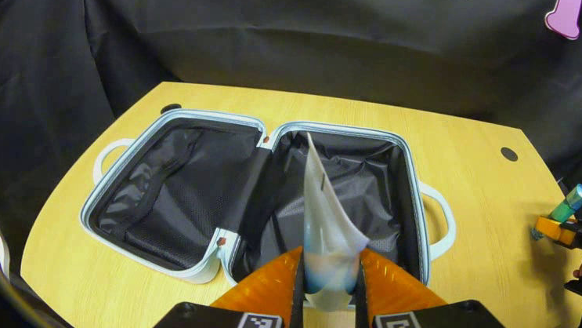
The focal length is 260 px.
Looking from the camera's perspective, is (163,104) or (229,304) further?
(163,104)

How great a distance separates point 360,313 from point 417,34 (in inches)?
21.34

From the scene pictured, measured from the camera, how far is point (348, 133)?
38.7 cm

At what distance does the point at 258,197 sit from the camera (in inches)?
12.40

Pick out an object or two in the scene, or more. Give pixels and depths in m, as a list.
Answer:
- suitcase [262, 194]: 0.324 m
- pale tube [326, 233]: 0.109 m
- wooden table [477, 227]: 0.315 m

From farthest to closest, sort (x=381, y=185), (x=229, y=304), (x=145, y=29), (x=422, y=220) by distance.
(x=145, y=29) > (x=381, y=185) > (x=422, y=220) > (x=229, y=304)

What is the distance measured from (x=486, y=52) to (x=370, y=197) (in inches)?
18.01

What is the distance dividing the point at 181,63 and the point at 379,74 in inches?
21.08

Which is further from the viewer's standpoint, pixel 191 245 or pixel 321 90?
pixel 321 90

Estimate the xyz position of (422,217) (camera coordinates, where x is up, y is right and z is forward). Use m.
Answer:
(-0.077, 0.154, 0.262)

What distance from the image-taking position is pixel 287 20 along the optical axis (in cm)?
45.4

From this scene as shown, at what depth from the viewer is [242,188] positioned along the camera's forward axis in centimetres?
30.8

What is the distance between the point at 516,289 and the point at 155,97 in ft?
3.164

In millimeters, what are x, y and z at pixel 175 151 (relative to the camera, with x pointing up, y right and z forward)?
(22, -215, 427)

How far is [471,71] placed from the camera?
1.375 ft

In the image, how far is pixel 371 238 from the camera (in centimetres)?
29.7

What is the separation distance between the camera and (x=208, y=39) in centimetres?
52.9

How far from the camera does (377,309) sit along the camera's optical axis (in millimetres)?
75
